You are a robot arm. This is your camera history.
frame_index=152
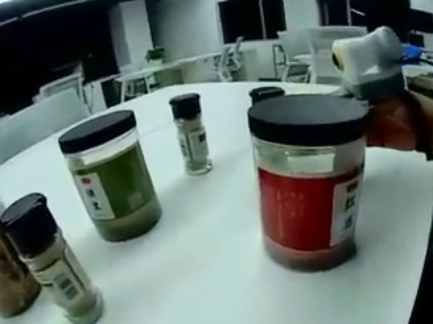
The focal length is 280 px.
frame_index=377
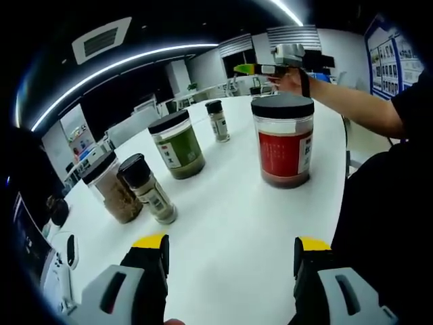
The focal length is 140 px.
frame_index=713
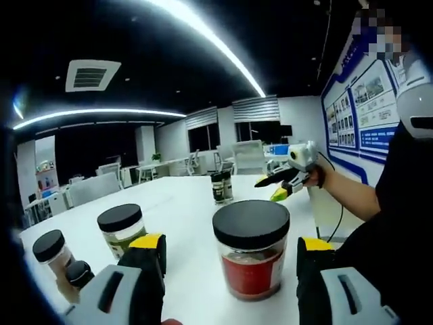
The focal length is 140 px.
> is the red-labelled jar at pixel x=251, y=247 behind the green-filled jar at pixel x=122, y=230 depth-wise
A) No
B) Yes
A
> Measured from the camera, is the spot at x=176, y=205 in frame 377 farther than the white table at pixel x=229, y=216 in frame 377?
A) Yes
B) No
A
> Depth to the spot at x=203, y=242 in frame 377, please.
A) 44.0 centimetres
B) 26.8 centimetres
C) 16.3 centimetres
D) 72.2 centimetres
C
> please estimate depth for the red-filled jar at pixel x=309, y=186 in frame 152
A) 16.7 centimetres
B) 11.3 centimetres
A
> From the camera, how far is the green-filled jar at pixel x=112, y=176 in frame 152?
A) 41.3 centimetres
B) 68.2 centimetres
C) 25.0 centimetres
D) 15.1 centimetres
C
